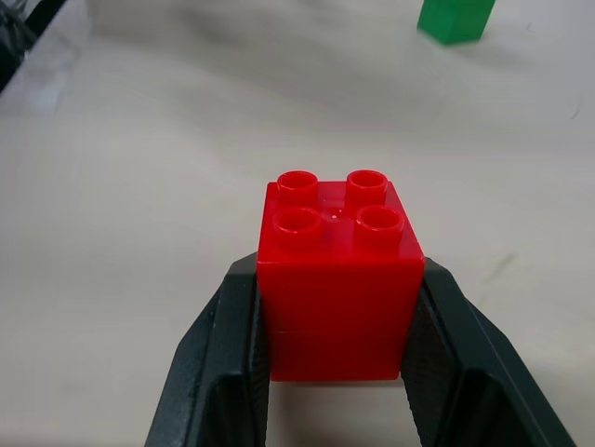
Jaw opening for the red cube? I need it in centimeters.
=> approximately 3 cm
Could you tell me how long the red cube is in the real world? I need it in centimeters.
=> approximately 5 cm
